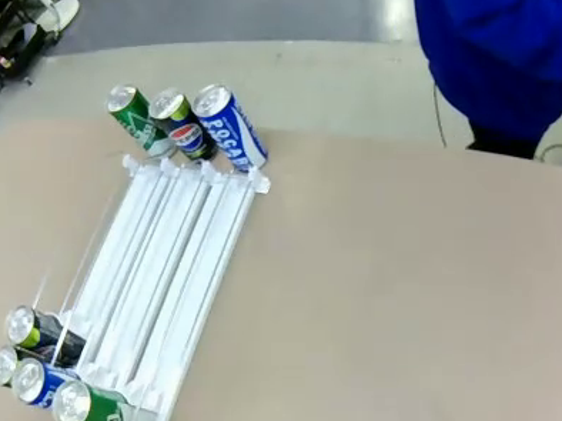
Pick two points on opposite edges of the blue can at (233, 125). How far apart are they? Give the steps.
Physical size ≈ 4.7 cm
Opposite edges: (215, 139), (245, 117)
Size in the image = √((245 − 215)² + (139 − 117)²) = 37 px
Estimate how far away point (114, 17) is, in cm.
266.8
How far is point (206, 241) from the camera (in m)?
0.680
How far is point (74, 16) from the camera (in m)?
2.865
